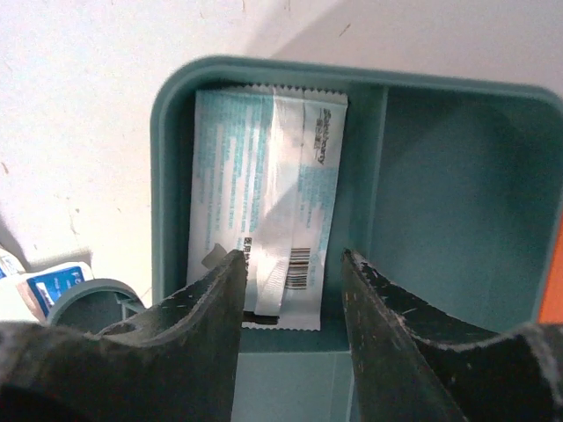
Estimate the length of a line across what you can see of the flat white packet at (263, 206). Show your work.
Physical size ≈ 5.5 cm
Edge pixels: (191, 197), (331, 215)
Size in the image = sqrt((331 - 191)^2 + (215 - 197)^2) = 141 px
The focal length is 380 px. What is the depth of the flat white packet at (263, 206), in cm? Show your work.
Depth = focal length * physical size / size in the image = 380 * 5.5 / 141 = 14.8 cm
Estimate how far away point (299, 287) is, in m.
0.155
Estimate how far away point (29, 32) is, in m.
0.223
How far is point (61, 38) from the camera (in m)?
0.225
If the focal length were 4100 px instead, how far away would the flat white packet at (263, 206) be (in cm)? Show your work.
Depth = focal length * physical size / size in the image = 4100 * 5.5 / 141 = 159.9 cm
